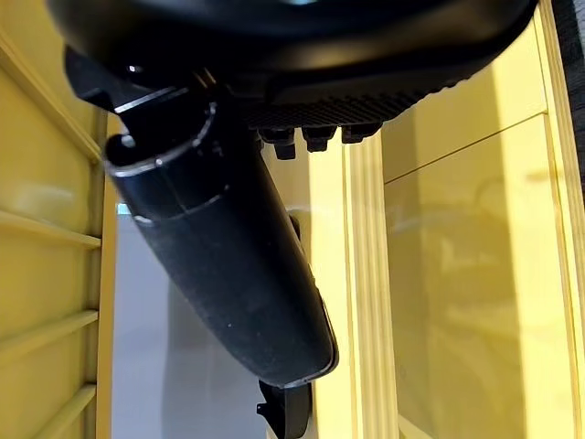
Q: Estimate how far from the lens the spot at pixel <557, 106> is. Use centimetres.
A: Relative to the camera, the spot at pixel <557, 106> sits at a depth of 45.5 centimetres.
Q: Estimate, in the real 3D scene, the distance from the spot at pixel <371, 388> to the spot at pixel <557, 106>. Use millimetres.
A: From the spot at pixel <371, 388> to the spot at pixel <557, 106> it is 536 millimetres.
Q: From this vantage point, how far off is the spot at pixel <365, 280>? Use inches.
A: Measured from the camera, the spot at pixel <365, 280> is 12.1 inches away.
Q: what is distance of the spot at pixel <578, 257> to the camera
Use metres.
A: Relative to the camera, the spot at pixel <578, 257> sits at a depth of 0.419 metres.
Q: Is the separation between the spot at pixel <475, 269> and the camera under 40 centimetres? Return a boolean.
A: False
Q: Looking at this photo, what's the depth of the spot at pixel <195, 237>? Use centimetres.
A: From the lens, the spot at pixel <195, 237> is about 6.6 centimetres away.
